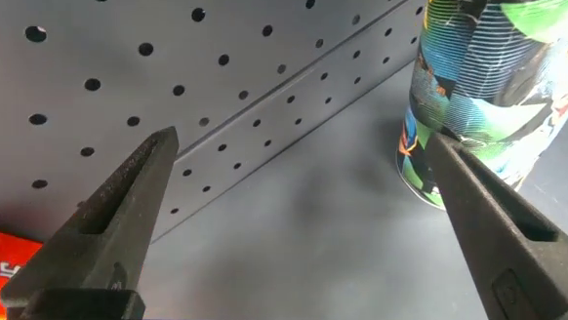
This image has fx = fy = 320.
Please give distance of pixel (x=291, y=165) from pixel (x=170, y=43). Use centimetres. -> About 11.4 centimetres, straight-line.
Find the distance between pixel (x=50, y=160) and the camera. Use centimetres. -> That's 13.4 centimetres.
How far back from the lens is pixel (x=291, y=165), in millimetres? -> It's 217 millimetres away.
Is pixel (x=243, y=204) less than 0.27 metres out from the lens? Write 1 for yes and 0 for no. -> 1
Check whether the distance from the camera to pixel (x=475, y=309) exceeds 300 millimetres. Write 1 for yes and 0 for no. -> 0
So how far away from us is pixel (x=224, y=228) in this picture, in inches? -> It's 8.0 inches away.
